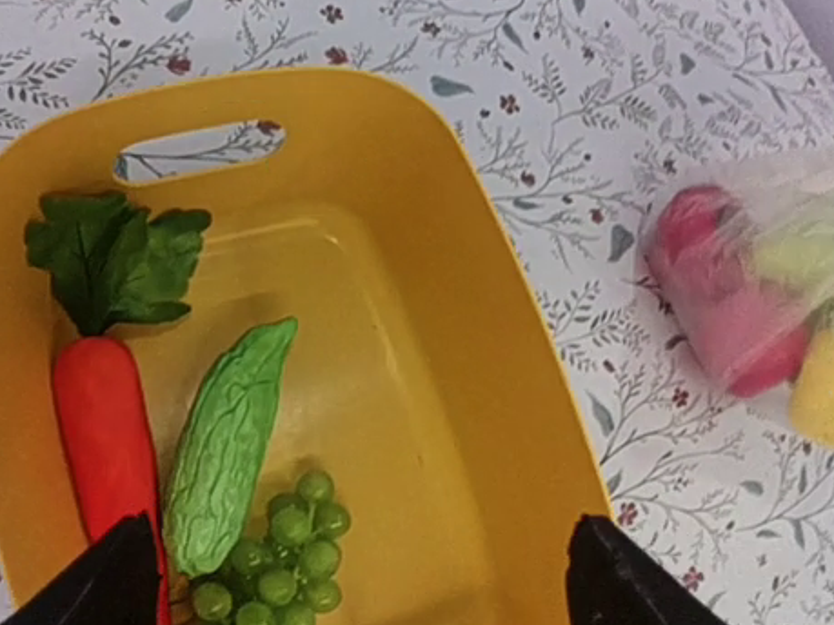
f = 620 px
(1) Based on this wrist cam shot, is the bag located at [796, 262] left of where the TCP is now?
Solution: no
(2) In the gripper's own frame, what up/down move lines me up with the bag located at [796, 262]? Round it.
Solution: down by 5 cm
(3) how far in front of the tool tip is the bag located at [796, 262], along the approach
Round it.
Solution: 19 cm
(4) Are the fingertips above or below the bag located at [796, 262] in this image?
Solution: below
